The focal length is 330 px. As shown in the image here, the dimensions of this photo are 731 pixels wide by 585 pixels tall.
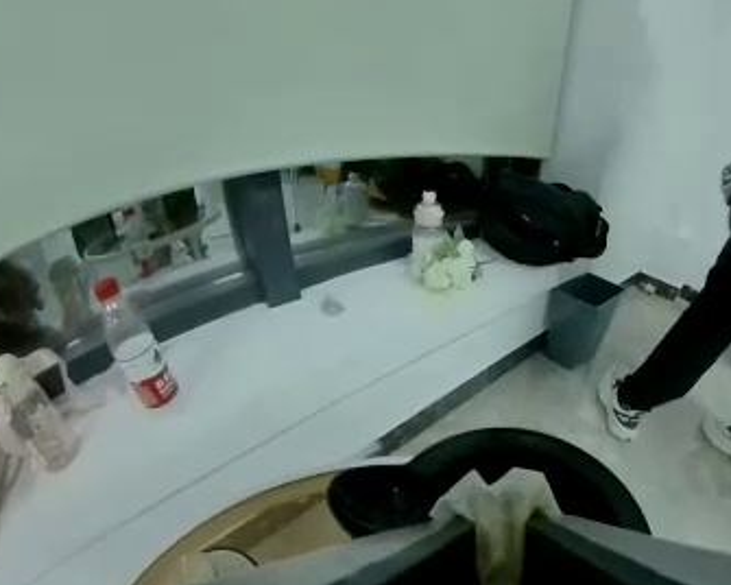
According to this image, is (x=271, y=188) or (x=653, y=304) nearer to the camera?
(x=271, y=188)

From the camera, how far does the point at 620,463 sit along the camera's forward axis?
2.123 ft

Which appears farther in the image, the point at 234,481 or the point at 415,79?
the point at 415,79

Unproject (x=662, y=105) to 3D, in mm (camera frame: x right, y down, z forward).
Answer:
(1063, -830, 899)

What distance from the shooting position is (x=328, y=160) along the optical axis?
68.4 cm

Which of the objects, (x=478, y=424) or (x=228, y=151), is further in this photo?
(x=478, y=424)

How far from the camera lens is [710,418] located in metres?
0.65

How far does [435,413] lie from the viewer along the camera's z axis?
0.88 meters

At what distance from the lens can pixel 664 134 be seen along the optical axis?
1.00 metres

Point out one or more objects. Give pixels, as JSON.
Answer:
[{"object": "tea bag", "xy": [494, 520]}]

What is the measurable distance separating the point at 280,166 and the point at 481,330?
0.59 metres

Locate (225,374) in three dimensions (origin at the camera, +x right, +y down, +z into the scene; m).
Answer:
(-0.250, 0.134, 0.593)

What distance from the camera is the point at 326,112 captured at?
64.7cm

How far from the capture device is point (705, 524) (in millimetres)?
397

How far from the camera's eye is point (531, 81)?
0.85 metres

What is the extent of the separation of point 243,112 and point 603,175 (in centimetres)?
102.6

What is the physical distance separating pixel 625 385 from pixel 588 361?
275 mm

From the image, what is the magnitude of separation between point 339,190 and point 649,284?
1.76 m
